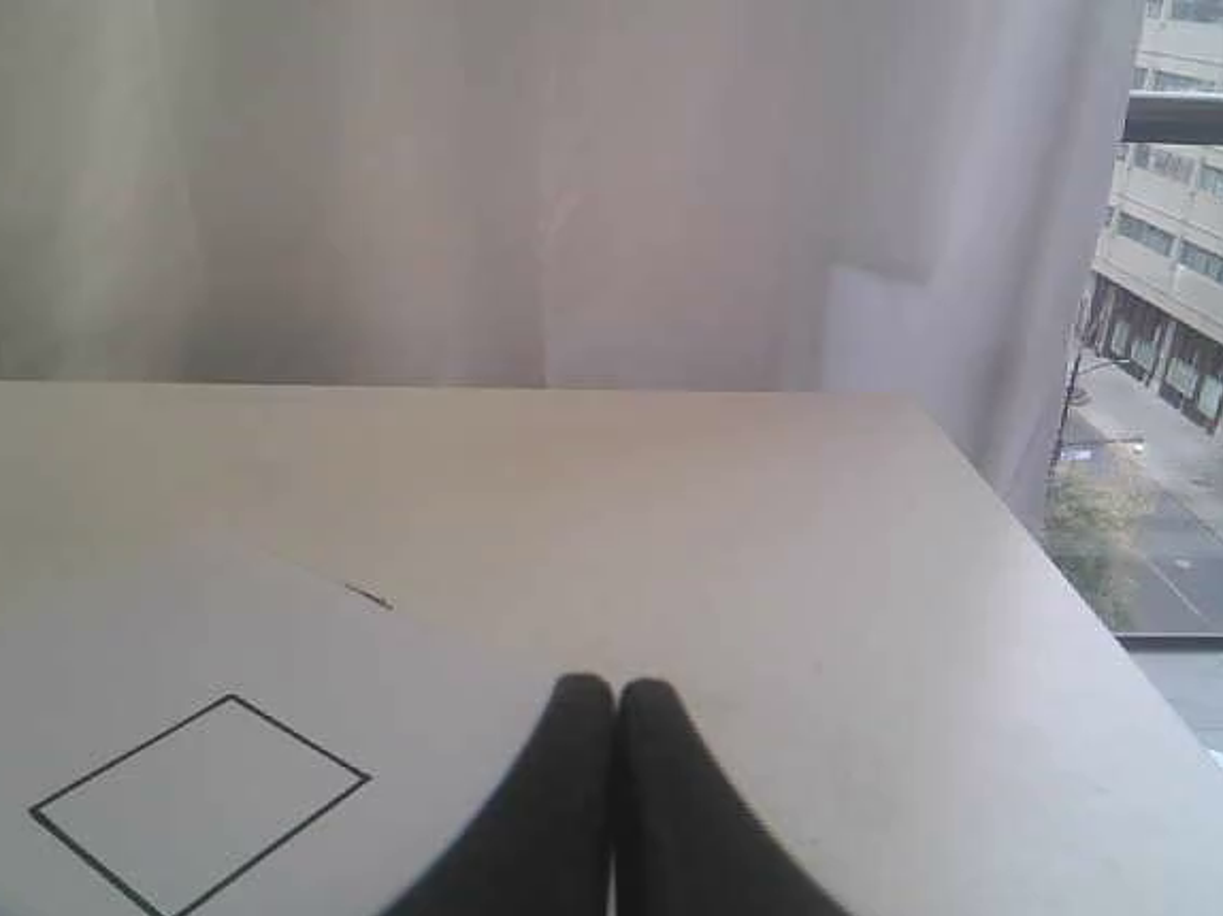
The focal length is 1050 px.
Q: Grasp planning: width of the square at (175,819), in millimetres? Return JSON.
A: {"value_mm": 83}
